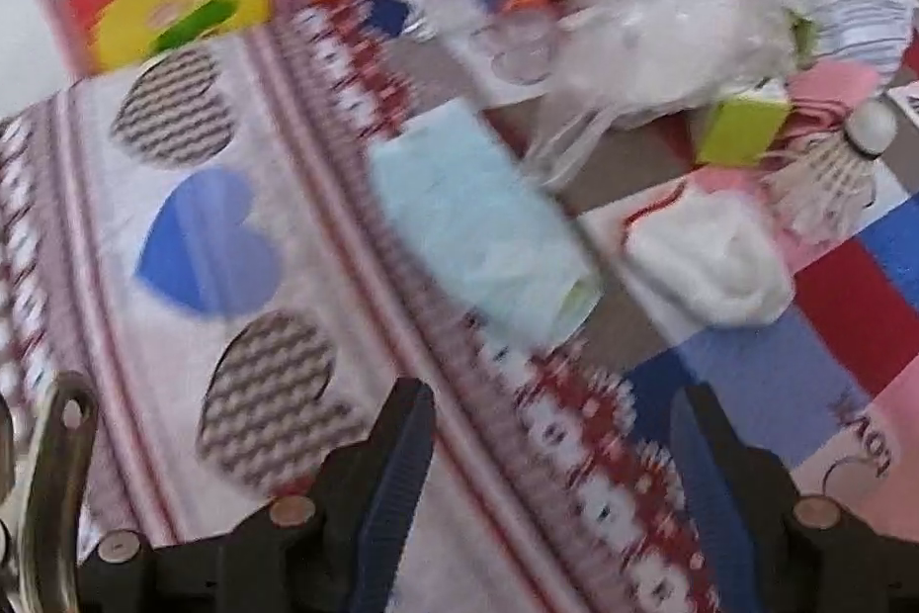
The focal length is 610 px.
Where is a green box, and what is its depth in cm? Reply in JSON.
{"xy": [742, 128], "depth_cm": 30.7}
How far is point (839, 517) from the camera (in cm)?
7.3
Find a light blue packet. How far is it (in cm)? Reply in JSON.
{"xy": [475, 226], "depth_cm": 25.7}
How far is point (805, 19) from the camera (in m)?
0.35
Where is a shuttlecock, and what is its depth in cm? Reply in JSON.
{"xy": [841, 167], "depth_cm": 28.6}
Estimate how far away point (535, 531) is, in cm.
21.2
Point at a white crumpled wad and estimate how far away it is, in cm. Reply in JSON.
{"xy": [712, 261], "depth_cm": 26.1}
